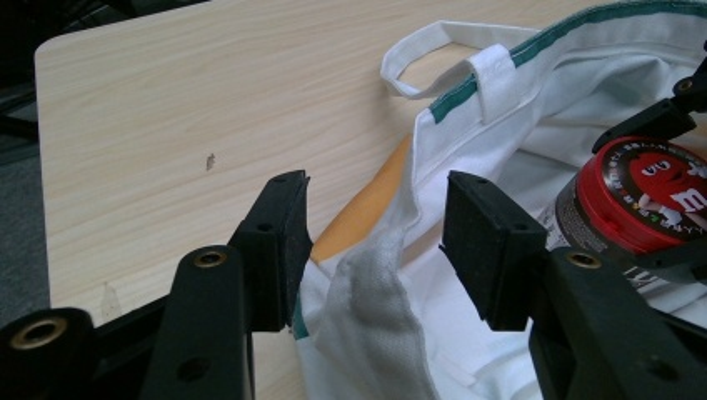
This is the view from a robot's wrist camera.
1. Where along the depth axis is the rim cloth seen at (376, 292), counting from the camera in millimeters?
118 millimetres
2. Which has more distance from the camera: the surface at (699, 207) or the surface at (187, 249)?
the surface at (187, 249)
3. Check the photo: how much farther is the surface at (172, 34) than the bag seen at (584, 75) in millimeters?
121 millimetres
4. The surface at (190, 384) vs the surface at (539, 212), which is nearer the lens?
the surface at (190, 384)
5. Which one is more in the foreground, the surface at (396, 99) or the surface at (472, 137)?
the surface at (472, 137)
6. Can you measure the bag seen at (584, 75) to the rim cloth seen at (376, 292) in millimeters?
207 millimetres
